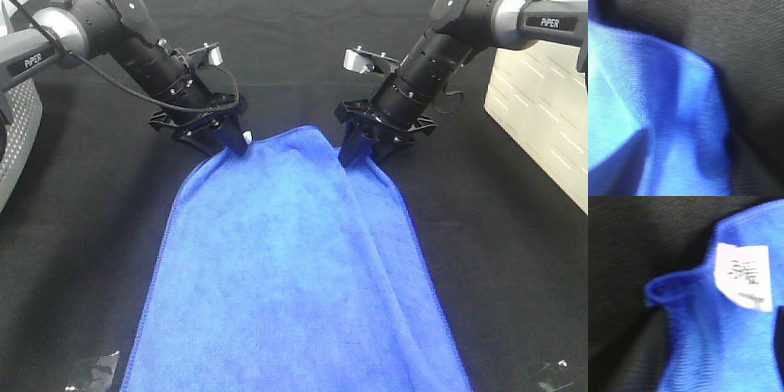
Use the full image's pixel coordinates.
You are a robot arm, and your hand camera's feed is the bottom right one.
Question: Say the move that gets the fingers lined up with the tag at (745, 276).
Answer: Right 0.5 inches, up 0.7 inches

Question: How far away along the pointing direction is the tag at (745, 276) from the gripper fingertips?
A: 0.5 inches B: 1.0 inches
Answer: A

